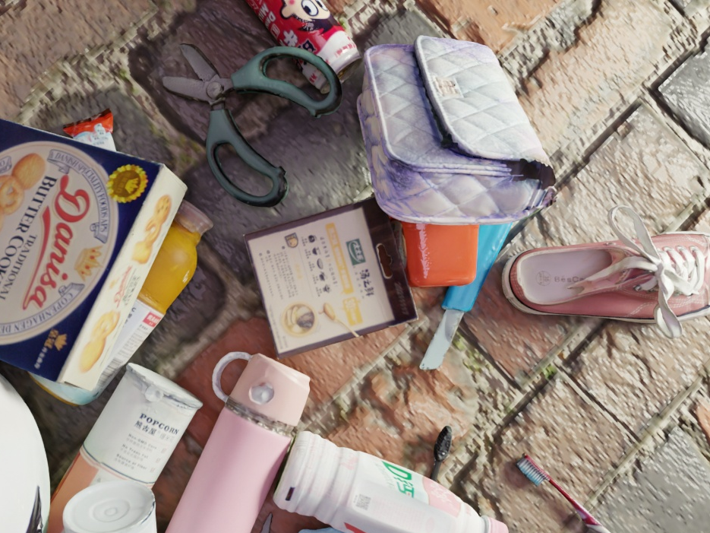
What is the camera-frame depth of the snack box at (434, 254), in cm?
61.5
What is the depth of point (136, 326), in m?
0.551
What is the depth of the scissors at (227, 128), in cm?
62.4
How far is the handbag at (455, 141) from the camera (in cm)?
58.1
